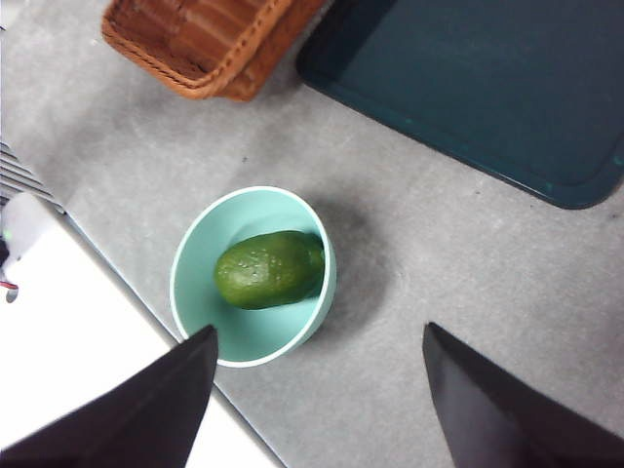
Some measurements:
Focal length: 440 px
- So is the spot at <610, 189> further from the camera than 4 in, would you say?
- Yep.
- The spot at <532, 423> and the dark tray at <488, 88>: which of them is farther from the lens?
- The dark tray at <488, 88>.
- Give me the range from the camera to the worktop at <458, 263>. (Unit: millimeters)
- 293 mm.
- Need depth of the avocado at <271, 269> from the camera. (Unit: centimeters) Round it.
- 29 cm.
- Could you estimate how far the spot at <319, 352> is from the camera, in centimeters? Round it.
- 31 cm.
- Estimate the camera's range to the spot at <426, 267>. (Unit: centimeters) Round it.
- 30 cm.
